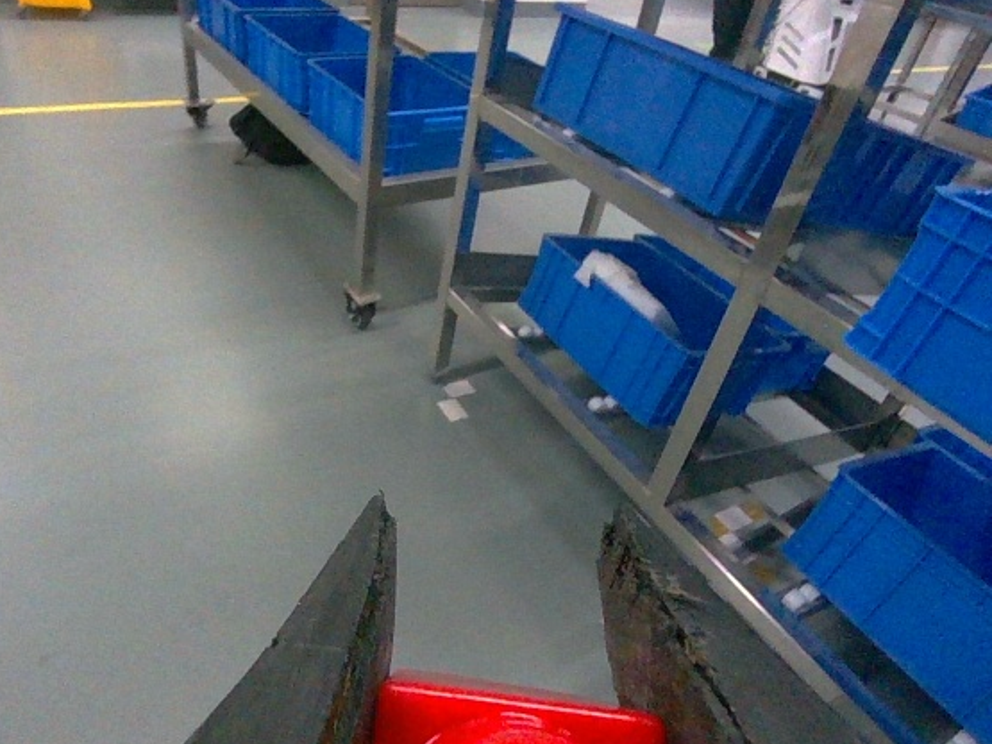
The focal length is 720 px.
From this vantage point, how far off is the red block @ 519,728?
1) 0.11 meters
2) 0.08 meters

2)

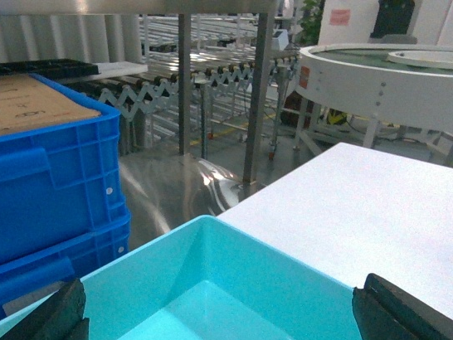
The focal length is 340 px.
From this vantage point, how far off is the blue box @ 270,274?
1) 0.37 meters
2) 0.04 meters
3) 0.18 meters
4) 0.09 meters

1)

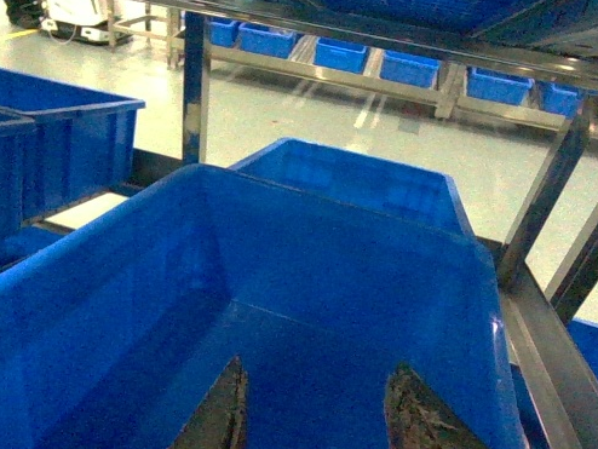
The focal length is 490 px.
From this vantage point, how far off is the smooth-walled blue box @ 120,351?
1) 0.48 meters
2) 0.26 meters

1)

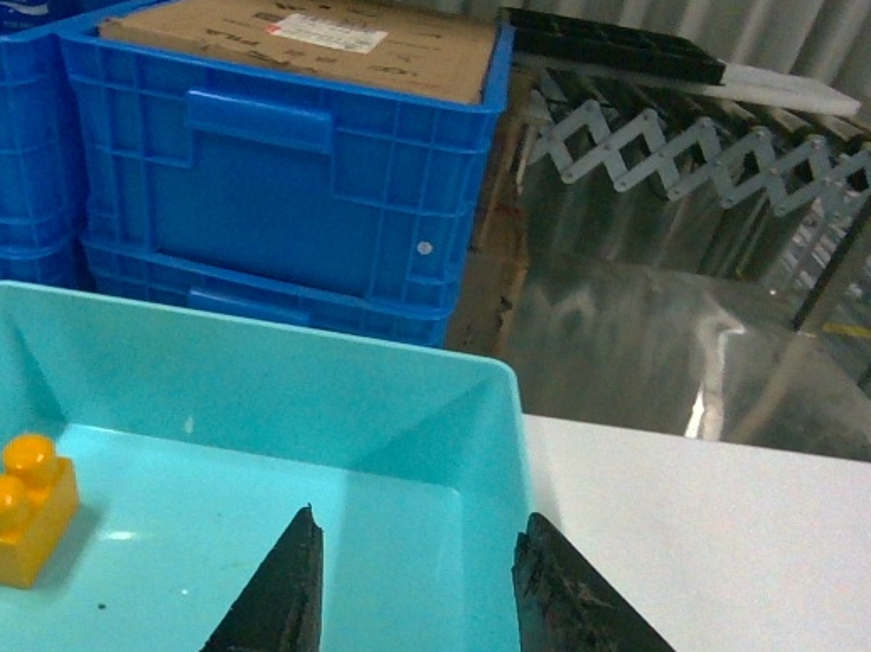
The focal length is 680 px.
From this vantage point, how far off is the yellow brick @ 16,507?
1) 0.48 meters
2) 0.21 meters
3) 0.73 meters
4) 0.32 meters

4)

